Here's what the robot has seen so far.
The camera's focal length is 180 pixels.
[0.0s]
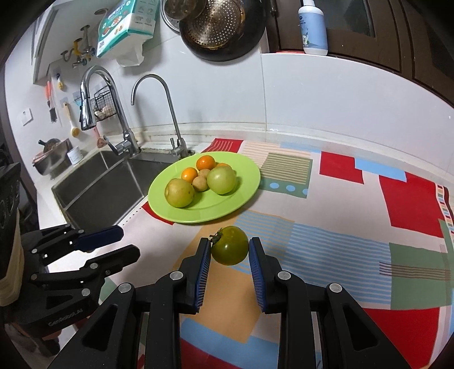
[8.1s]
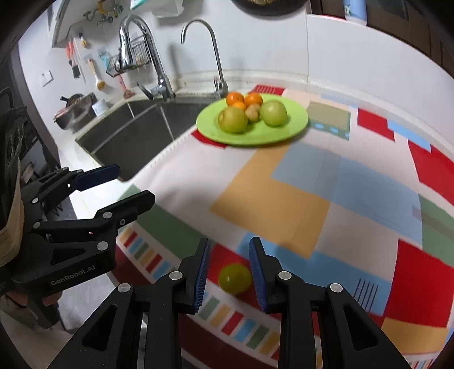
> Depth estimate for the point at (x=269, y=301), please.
Maybe 0.066 metres.
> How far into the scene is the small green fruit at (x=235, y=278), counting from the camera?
Approximately 0.133 metres.
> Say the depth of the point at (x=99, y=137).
Somewhere near 0.520 metres.
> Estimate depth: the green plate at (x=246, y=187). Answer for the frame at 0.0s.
Approximately 0.304 metres.
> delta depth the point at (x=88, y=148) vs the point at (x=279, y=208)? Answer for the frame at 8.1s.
The point at (x=88, y=148) sits 0.294 metres further back.
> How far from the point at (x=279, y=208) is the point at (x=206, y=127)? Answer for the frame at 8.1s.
I'd say 0.204 metres.
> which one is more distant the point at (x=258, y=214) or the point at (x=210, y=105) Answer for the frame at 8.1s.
The point at (x=210, y=105), I'd say.
